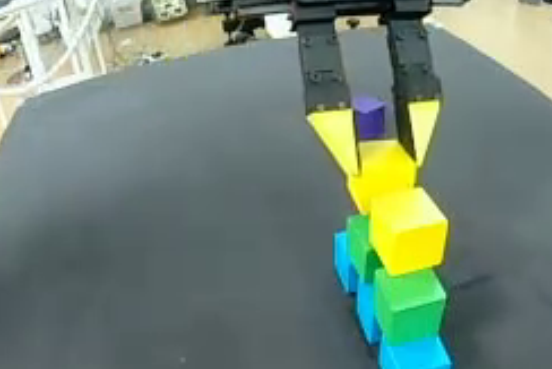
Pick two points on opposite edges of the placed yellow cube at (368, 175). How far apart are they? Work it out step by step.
Real size ≈ 3.7 cm
Opposite edges: (348, 187), (405, 154)
Size in the image = √((405 - 348)² + (187 - 154)²) = 66 px
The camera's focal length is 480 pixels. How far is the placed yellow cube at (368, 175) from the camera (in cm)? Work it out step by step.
Distance from the camera = focal length · real size / size in the image = 480 · 3.7 / 66 = 26.9 cm
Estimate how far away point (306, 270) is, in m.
0.330
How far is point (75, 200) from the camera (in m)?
0.413
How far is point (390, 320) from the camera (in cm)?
23.2
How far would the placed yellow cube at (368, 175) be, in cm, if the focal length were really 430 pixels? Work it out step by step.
Distance from the camera = focal length · real size / size in the image = 430 · 3.7 / 66 = 24.1 cm
